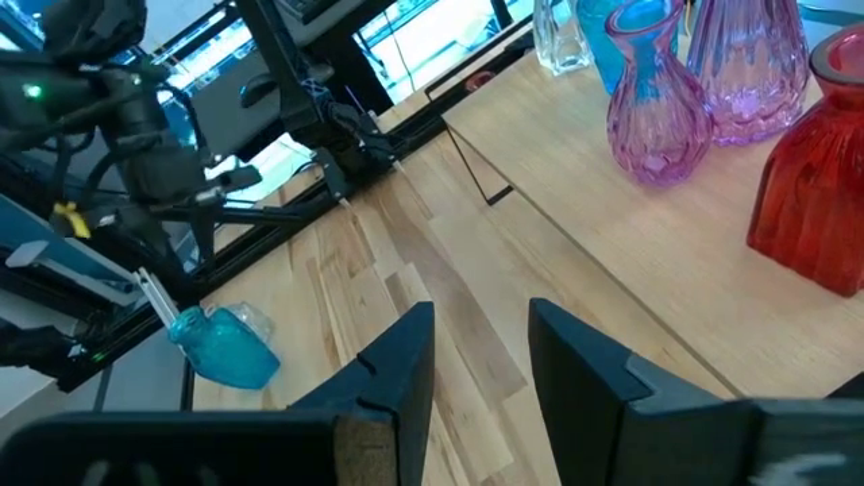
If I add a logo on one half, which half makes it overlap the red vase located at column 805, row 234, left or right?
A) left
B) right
B

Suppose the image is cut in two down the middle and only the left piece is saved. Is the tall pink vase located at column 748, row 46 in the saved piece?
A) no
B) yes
A

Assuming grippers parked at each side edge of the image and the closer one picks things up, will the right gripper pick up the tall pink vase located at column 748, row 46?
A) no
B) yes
B

